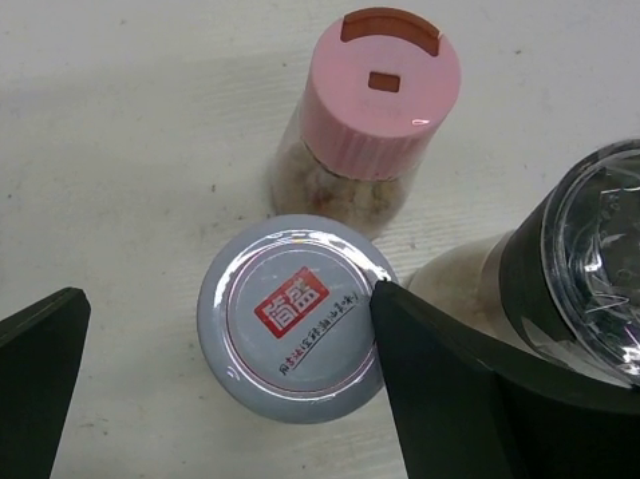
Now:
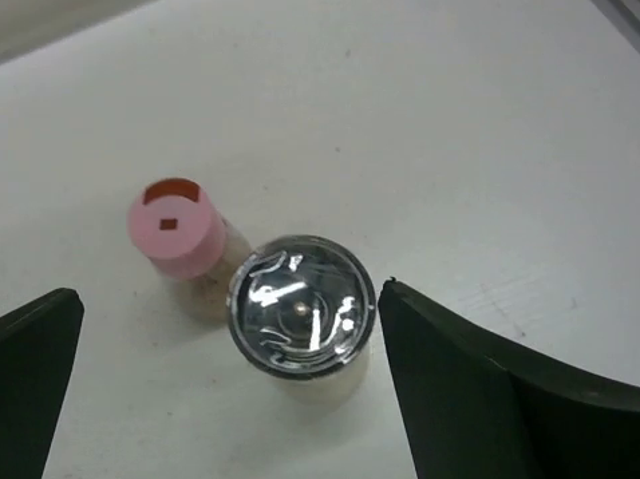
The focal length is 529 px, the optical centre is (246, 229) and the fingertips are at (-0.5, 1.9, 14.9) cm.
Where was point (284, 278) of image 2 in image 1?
out of view
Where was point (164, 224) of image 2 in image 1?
[374, 78]
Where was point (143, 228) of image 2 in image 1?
[337, 73]
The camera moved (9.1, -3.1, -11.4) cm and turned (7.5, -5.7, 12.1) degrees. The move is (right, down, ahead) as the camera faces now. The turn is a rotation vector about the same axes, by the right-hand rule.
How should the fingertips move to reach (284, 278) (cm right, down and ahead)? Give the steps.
In image 1: out of view, so can't triangulate
Depth ≈ 22.7 cm
Right of the camera = (x - centre x) * depth / focal length = (284 - 246) * 22.7 / 529 = 1.6 cm
Down from the camera = (y - centre y) * depth / focal length = (278 - 229) * 22.7 / 529 = 2.1 cm
Offset = (right, down, depth) - fingertips = (1.6, 2.1, 22.7) - (-0.5, 1.9, 14.9) = (2.1, 0.2, 7.8) cm
Between the fingers? no
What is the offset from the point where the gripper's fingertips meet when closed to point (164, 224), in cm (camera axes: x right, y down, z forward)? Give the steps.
In image 1: (374, 78)
Lens distortion: small
Without the rotation = (374, 78) rotated by (-7.5, 5.7, -12.1) degrees = (398, 119)
Parallax in x = 398 - 164 = 234 px
Pixels from centre = 398 - 246 = 152 px
Depth = (focal length * move right - pixels from centre * move ahead) / parallax = (529 * 9.1 - 152 * (-11.4)) / 234 = (4813.9 - (-1732.8)) / 234 = 6546.7 / 234 = 28.0 cm
Right of the camera = (x - centre x) * depth / focal length = (164 - 246) * 28.0 / 529 = -4.3 cm
Down from the camera = (y - centre y) * depth / focal length = (224 - 229) * 28.0 / 529 = -0.3 cm
Offset = (right, down, depth) - fingertips = (-4.3, -0.3, 28.0) - (-0.5, 1.9, 14.9) = (-3.8, -2.2, 13.1) cm
Between the fingers? no
